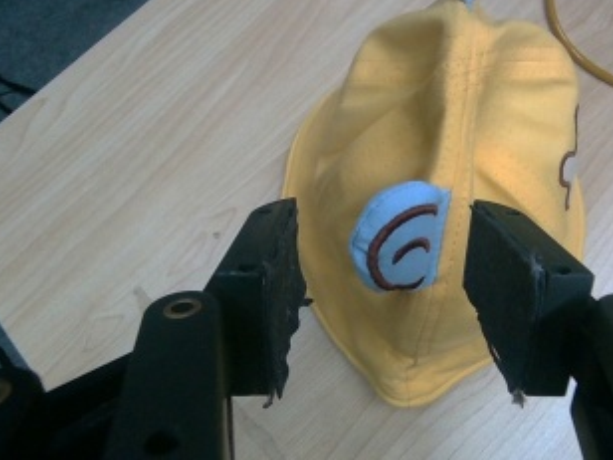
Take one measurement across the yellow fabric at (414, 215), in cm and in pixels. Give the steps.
Physical size: about 18.6 cm
Edge pixels: (323, 322), (560, 47)
Apparent size = sqrt((560 - 323)^2 + (322 - 47)^2) = 363 px
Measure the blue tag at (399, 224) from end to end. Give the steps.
Physical size: about 4.0 cm
Edge pixels: (387, 289), (407, 182)
Apparent size = sqrt((407 - 387)^2 + (289 - 182)^2) = 109 px
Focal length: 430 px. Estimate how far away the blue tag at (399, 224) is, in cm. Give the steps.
Distance = focal length * physical size / apparent size = 430 * 4.0 / 109 = 15.8 cm
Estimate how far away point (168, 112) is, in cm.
32.5
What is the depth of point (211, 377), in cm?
5.7
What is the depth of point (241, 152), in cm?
30.8
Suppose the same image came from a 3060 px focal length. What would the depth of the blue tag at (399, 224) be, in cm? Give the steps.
Distance = focal length * physical size / apparent size = 3060 * 4.0 / 109 = 112.3 cm
